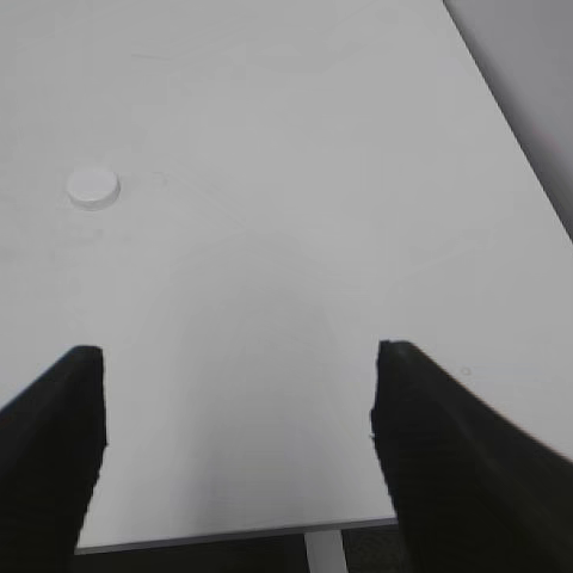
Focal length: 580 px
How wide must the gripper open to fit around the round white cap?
3.8 centimetres
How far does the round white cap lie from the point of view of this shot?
43.7 centimetres
